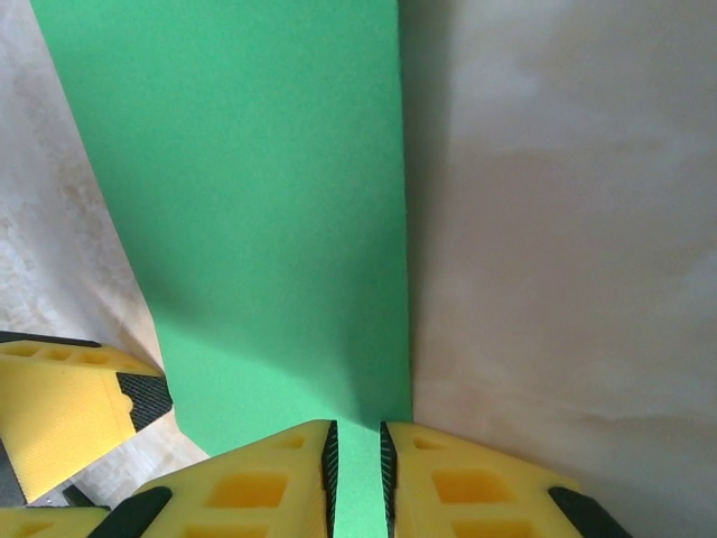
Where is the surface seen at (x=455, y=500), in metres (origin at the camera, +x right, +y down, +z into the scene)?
(0.016, 0.037, 0.072)

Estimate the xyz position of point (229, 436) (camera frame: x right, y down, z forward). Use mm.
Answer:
(-42, 53, 142)

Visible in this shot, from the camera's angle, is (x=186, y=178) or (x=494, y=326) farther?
(x=186, y=178)

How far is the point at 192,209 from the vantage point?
102mm

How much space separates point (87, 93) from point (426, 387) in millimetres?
108

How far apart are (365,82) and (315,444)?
0.196 feet

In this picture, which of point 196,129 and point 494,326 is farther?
point 196,129

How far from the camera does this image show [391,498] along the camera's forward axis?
84mm

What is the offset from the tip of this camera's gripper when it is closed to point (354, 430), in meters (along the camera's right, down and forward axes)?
(-0.002, 0.000, 0.005)

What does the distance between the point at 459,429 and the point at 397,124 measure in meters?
0.055

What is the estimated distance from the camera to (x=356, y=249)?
3.01 inches

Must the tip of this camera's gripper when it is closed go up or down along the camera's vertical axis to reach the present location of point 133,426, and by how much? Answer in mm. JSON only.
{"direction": "down", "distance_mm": 20}

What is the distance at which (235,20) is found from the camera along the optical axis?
0.072 m

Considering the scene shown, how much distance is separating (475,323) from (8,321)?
33.1cm

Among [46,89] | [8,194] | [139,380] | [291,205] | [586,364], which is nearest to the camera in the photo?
[586,364]

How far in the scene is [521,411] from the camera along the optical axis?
7.1cm

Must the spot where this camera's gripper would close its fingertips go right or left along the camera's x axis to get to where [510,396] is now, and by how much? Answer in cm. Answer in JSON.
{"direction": "right", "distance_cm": 2.4}

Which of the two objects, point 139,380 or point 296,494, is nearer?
point 296,494

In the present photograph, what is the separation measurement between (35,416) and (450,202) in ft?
0.532

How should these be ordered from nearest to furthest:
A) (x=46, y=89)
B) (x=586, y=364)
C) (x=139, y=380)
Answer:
(x=586, y=364)
(x=46, y=89)
(x=139, y=380)

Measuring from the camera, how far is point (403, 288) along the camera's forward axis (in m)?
0.074

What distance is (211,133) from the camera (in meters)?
0.087

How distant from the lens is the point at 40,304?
22.2 centimetres

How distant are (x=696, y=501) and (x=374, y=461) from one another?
5.9cm

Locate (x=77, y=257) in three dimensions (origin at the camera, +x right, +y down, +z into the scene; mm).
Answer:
(-105, -6, 163)

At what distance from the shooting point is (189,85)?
0.085 m

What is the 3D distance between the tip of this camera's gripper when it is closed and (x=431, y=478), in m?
0.027
